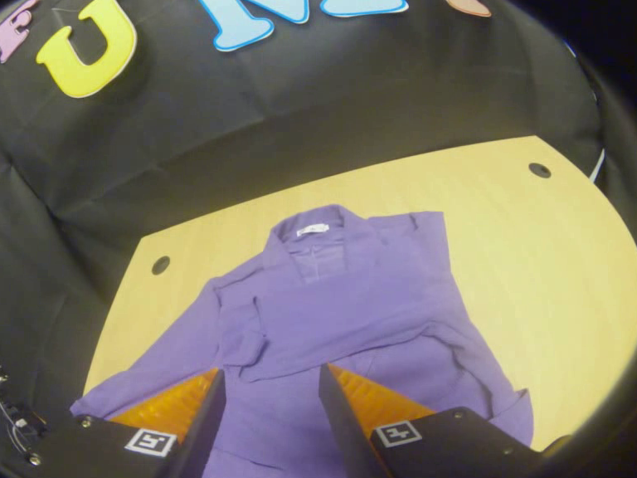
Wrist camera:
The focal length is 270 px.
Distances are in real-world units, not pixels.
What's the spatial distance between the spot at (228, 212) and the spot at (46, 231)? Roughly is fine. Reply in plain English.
Roughly 70 cm in a straight line.
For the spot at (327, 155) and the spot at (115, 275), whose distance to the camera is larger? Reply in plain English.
It would be the spot at (115, 275).
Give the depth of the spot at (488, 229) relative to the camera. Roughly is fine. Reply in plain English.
About 36 cm from the camera.
